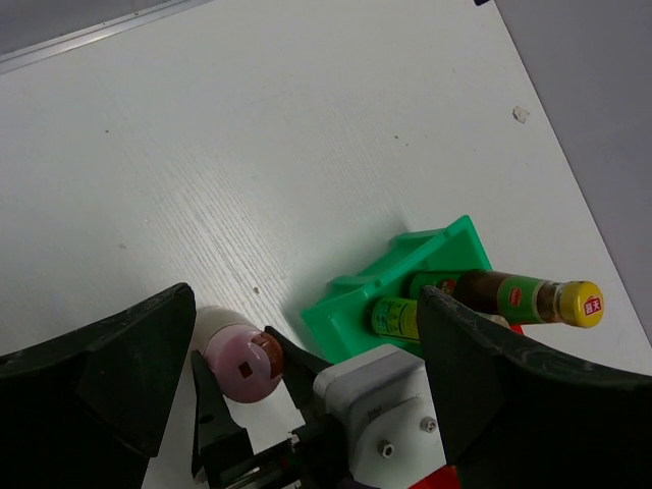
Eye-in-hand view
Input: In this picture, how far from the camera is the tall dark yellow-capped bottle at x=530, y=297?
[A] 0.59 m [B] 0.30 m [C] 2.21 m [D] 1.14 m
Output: B
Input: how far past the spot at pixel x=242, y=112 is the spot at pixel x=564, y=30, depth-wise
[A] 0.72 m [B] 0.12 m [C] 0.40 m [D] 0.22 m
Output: B
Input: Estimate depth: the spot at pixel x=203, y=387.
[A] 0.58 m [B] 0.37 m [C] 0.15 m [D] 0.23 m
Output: D
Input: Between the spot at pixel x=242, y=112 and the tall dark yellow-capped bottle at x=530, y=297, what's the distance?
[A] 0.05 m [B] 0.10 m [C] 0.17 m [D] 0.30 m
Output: D
